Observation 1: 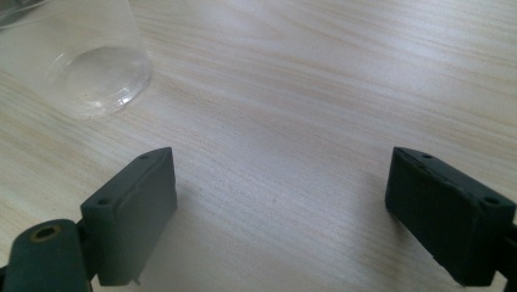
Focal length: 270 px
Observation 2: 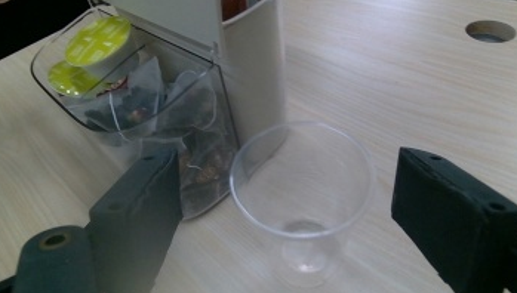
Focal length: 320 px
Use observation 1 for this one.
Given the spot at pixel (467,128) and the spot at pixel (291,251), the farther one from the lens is the spot at pixel (467,128).
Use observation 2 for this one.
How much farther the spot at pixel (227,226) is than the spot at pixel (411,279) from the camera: 0.04 m.
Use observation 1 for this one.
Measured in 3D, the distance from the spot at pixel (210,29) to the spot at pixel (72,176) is 0.10 m.
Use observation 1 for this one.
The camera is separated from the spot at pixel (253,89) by 0.13 m.
